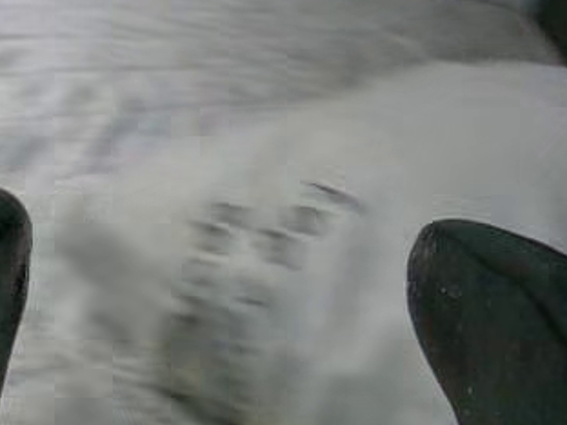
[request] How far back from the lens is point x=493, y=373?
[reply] ~0.088 m
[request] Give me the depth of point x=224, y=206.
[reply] ~0.400 m
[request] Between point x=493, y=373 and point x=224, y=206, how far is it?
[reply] ~0.318 m
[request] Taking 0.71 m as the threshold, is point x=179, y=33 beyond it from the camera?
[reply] yes
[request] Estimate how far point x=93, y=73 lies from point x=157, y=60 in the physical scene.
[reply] ~0.095 m
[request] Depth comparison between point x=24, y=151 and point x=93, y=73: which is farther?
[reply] point x=93, y=73
